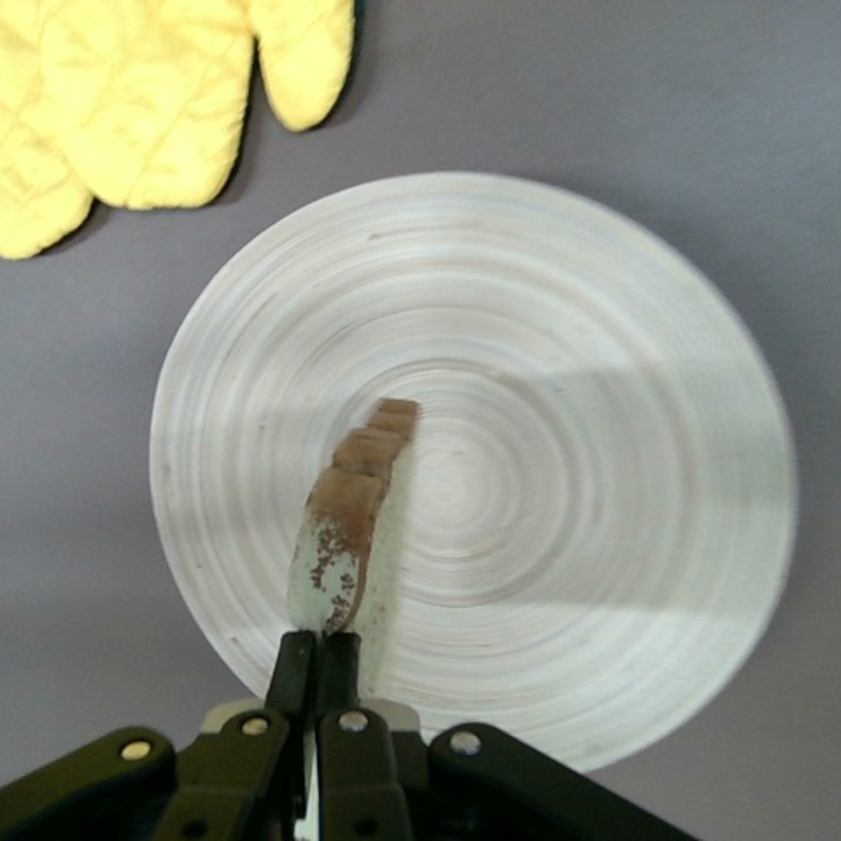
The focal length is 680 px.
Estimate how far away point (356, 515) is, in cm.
16.2
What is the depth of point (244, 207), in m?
0.352
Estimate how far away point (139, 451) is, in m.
0.406
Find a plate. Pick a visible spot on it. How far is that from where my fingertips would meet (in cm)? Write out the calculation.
Where the fingertips would meet: pixel (320, 670), depth ≈ 16.4 cm
Plate: pixel (603, 489), depth ≈ 31.8 cm
Forward = object depth - fingertip depth = 31.8 - 16.4 = 15.4 cm
Right of the fingertips ≈ 12.3 cm
Down from the fingertips ≈ -2.9 cm
Distance = sqrt(forward^2 + right^2 + down^2) = sqrt(15.4^2 + 12.3^2 + (-2.9)^2) = 19.9 cm
